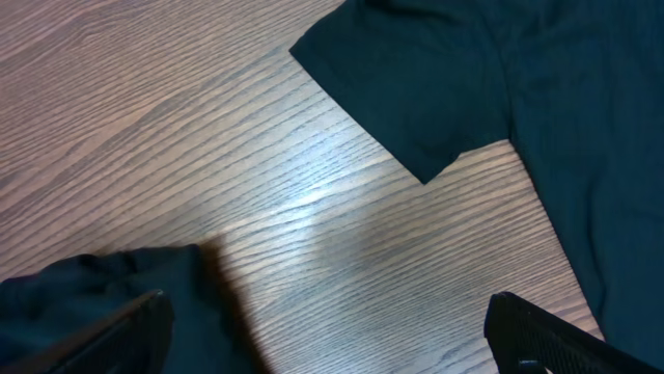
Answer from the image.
Quick one: depth of the black garment at (458, 74)?
A. 96.7 cm
B. 50.9 cm
C. 183.6 cm
D. 26.8 cm
D
What's the lateral misalignment of the sleeve relative to the jaws?
A. left by 5.6 cm
B. right by 5.6 cm
B
The sleeve — how far ahead of the fingertips along the approach axis?
A. 64.7 cm
B. 45.0 cm
C. 31.4 cm
D. 21.8 cm
D
What's the left-right separation from the fingertips to the cloth at (54, 301)?
A. right by 22.3 cm
B. left by 22.3 cm
B
how much up/down does the arm need to go, in the tool frame, to face the black garment at (458, 74) straight on
A. down by 4.1 cm
B. up by 4.1 cm
B
